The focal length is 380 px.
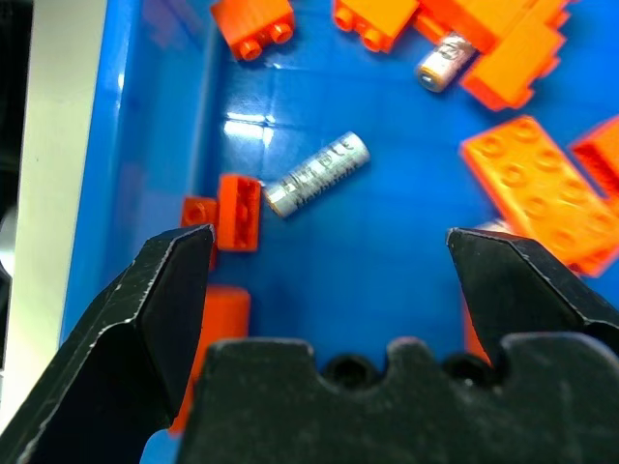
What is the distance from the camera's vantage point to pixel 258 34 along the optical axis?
0.496ft

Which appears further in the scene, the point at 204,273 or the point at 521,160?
the point at 521,160

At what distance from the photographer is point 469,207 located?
5.99 inches

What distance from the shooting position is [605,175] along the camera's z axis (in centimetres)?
14.8

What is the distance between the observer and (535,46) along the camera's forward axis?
0.132 metres

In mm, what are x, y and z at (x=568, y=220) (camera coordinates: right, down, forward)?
(92, -4, 132)

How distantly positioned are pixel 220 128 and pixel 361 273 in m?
0.083

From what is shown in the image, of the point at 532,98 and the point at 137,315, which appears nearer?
the point at 137,315

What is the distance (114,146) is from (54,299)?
0.332 feet

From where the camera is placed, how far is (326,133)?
6.20 inches

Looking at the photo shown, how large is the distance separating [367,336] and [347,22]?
126mm

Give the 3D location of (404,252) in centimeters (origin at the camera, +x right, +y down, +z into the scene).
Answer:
(4.0, 0.8, 15.3)

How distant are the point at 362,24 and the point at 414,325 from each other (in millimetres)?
123

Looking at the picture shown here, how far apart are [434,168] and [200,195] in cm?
9.5

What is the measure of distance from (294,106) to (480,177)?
80 millimetres

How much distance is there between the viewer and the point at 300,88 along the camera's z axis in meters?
0.159

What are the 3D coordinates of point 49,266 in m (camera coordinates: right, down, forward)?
(-0.113, 0.015, 0.166)

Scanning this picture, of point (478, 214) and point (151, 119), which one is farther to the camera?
point (478, 214)

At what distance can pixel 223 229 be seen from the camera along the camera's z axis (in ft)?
0.464

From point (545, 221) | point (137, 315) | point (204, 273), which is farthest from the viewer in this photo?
point (545, 221)

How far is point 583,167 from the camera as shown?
0.493 ft

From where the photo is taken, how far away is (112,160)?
0.334 ft

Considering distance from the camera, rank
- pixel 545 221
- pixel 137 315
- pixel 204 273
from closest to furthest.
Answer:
pixel 137 315
pixel 204 273
pixel 545 221
